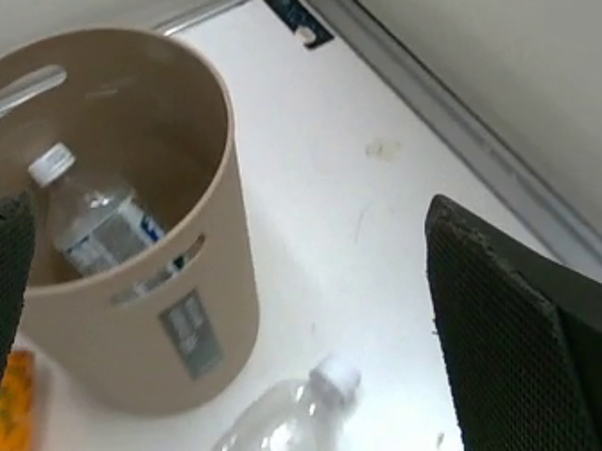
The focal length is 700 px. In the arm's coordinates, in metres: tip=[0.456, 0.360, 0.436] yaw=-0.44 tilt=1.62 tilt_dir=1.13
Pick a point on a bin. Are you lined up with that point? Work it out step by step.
Bin: at (94, 221)
Spot straight below the gripper: below the image
Offset right in the image ~ -0.141 m
Offset up in the image ~ 0.189 m
Image right, in the arm's axes = (cos(yaw), sin(yaw)) = (cos(-0.44), sin(-0.44)) = (0.905, -0.426)
Image up, in the arm's axes = (-sin(yaw), cos(yaw)) = (0.426, 0.905)
Move = offset right * image right + offset up * image up = -0.141 * (0.905, -0.426) + 0.189 * (0.426, 0.905) = (-0.047, 0.231) m
Target = tip + move = (0.456, 0.360) + (-0.047, 0.231) = (0.409, 0.591) m
Distance to move = sqrt((-0.047)**2 + 0.231**2) = 0.236 m
Lined up (within 0.02 m)? 0.236 >= 0.02, so no
